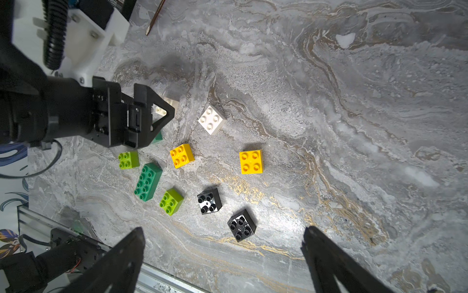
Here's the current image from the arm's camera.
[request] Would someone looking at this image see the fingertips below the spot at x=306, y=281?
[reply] No.
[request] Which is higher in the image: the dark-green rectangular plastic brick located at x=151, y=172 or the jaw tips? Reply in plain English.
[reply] The dark-green rectangular plastic brick located at x=151, y=172 is higher in the image.
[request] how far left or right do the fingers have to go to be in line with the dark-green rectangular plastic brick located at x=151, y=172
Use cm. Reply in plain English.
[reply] Just about 14.4 cm to the left.
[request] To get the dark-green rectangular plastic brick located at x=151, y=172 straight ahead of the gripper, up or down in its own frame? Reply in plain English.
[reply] The gripper should go down.
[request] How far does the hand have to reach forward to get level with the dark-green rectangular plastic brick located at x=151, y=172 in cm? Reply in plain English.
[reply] Still 19.0 cm.
